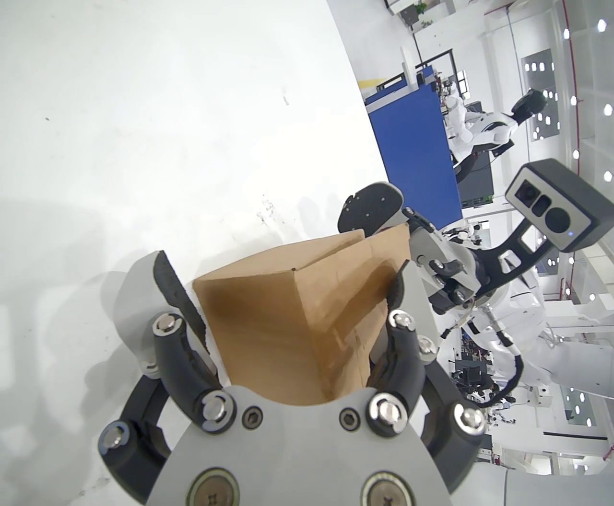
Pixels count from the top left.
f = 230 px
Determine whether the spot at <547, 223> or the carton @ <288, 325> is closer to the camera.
The carton @ <288, 325>.
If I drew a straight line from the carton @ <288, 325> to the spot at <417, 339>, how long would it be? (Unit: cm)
4.9 centimeters.
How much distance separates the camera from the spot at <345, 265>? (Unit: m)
0.107 meters.
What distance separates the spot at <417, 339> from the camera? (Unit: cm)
8.3 centimeters.
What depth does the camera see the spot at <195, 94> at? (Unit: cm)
15.6 centimeters.
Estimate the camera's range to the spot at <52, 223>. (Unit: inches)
3.6 inches.
